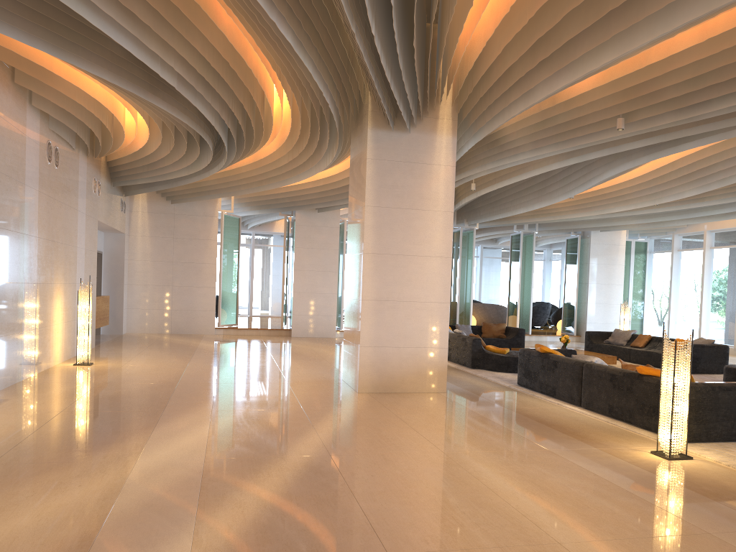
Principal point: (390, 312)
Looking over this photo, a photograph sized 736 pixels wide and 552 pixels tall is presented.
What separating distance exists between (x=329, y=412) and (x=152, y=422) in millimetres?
1863

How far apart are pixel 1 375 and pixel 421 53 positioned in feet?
20.9

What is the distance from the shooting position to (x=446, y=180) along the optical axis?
8.72m

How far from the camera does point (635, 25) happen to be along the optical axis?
535 cm

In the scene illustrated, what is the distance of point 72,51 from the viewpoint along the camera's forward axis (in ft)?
20.4

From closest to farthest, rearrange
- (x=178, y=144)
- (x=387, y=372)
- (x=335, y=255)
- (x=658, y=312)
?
(x=387, y=372)
(x=178, y=144)
(x=335, y=255)
(x=658, y=312)

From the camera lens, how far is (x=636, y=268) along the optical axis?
68.8 feet

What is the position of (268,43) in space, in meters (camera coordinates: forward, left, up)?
(6.64, 1.27, 2.81)

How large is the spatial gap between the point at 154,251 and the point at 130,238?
2.23 ft

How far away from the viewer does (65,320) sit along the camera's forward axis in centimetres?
1069

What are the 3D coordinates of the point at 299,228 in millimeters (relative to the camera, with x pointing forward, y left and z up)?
(17761, 2528, 2357)

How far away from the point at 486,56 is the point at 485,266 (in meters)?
20.6

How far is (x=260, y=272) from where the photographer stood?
82.3 ft

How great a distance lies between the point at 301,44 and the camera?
19.4ft

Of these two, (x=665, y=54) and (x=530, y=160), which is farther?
(x=530, y=160)

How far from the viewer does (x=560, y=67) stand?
6.14 metres

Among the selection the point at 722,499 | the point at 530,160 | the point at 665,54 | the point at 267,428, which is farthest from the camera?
the point at 530,160

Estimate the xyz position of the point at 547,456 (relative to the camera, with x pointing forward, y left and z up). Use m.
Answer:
(5.54, -1.37, -1.25)

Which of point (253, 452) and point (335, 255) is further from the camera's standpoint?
point (335, 255)

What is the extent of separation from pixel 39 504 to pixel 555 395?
21.1ft

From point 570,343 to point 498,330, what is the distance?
14.1 ft

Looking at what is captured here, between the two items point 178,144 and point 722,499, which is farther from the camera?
point 178,144

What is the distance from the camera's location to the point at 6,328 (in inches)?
310
